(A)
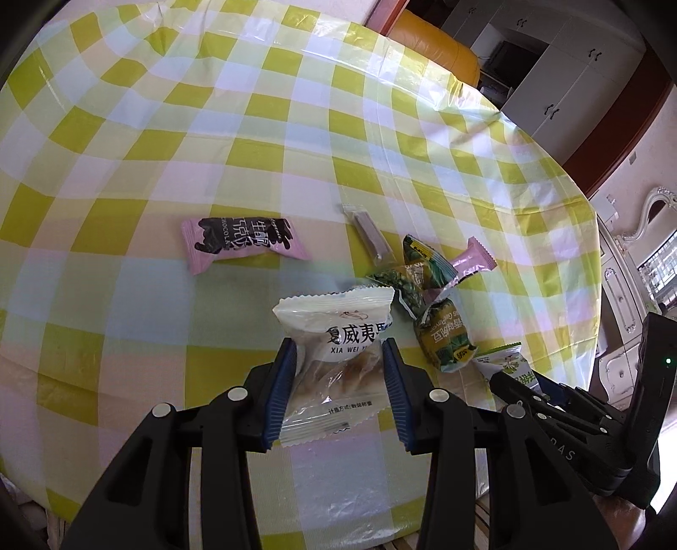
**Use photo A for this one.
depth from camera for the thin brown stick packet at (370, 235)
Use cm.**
21.2 centimetres.

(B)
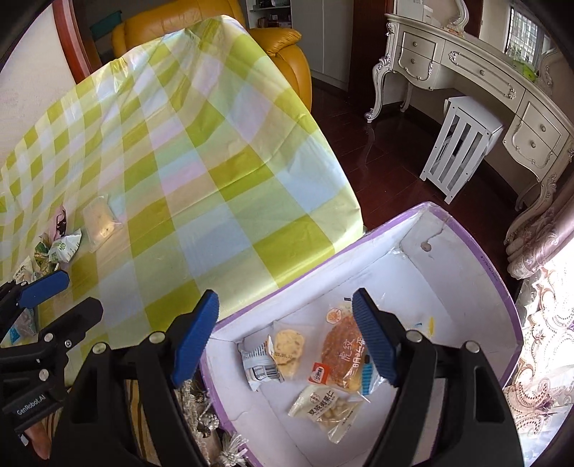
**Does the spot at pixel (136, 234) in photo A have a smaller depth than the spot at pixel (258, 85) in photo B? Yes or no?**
Yes.

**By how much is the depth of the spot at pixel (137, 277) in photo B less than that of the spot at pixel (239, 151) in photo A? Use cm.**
5.3 centimetres.

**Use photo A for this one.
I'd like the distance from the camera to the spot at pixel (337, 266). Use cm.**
19.7 centimetres.

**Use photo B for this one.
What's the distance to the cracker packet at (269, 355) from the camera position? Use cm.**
22.5 centimetres.

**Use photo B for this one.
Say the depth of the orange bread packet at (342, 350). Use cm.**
21.4 centimetres.

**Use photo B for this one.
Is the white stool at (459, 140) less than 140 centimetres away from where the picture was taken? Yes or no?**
Yes.

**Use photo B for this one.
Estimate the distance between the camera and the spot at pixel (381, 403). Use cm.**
20.6 centimetres.

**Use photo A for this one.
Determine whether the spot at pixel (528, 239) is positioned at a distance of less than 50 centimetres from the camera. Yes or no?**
Yes.

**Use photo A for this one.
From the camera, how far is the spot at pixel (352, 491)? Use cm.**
11.7 centimetres.

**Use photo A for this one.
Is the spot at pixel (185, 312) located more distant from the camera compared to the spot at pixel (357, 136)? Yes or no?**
No.

